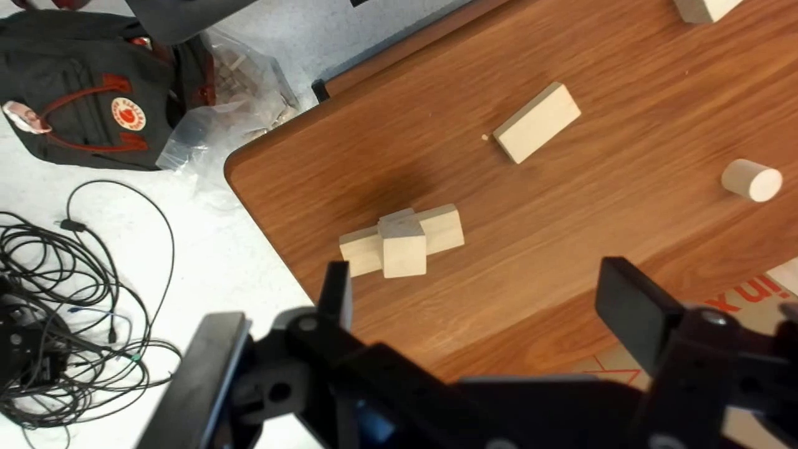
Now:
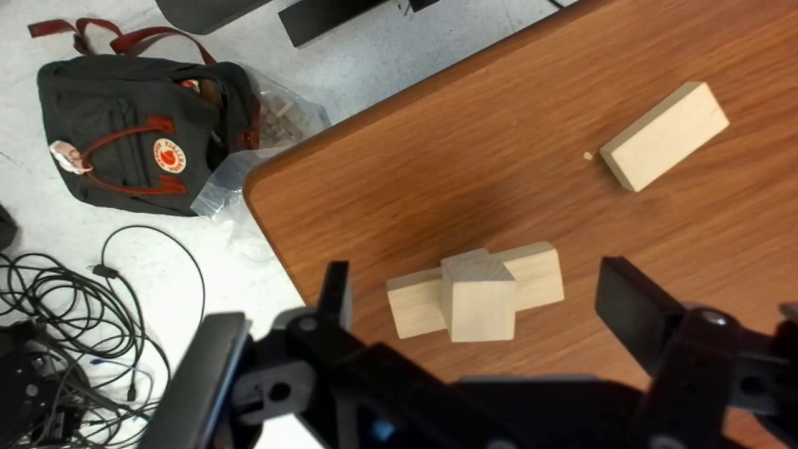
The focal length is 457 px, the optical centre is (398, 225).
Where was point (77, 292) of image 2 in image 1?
[47, 246]
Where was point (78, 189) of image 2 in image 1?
[36, 148]
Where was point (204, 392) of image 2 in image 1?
on the gripper
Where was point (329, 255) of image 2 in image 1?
[295, 218]
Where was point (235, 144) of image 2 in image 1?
[192, 100]
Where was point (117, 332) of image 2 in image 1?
[91, 281]
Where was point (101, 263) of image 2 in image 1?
[67, 218]
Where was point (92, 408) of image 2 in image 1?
[75, 351]
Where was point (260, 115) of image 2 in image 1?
[214, 70]
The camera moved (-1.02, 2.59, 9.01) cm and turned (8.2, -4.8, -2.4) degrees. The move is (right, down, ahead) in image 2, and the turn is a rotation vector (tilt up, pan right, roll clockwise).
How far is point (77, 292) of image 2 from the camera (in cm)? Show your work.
In image 1: (47, 246)
Lens distortion: small
Corrected for the turn = (47, 246) rotated by (-8.2, 4.8, 2.4) degrees = (98, 296)
Shift in x = 98 − 77 = 21 px
Pixels from centre = 98 − 398 = -300 px
Depth = (focal length × move right − pixels from centre × move ahead) ÷ shift = (457 × (-1.02) − (-300) × 9.01) ÷ 21 = (-466.14 − (-2703)) ÷ 21 = 2236.86 ÷ 21 = 106.5 cm
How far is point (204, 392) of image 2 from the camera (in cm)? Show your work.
In image 1: it moves with the camera, so can't triangulate
Depth ≈ 8.8 cm
